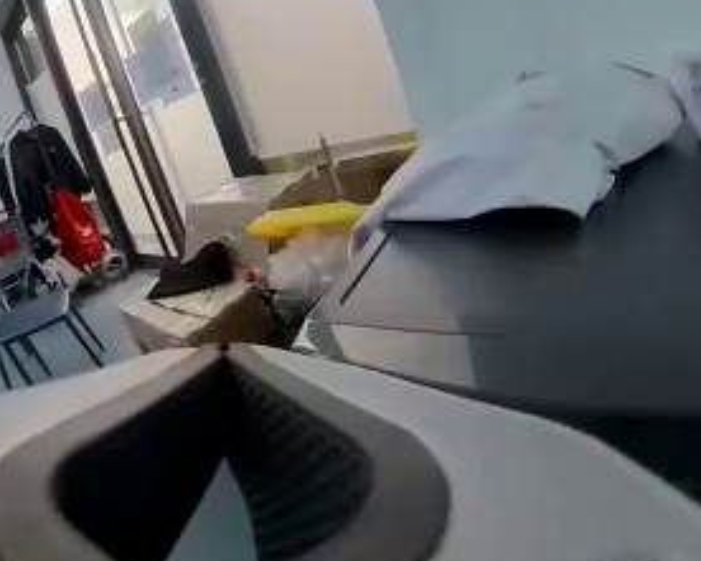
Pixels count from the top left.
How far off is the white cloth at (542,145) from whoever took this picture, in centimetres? About 31 cm
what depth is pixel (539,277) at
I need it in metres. About 0.27 m
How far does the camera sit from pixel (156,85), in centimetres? About 169 cm
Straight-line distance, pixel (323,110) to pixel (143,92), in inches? About 46 in
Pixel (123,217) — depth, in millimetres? About 2561 mm
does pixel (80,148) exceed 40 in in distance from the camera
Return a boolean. True
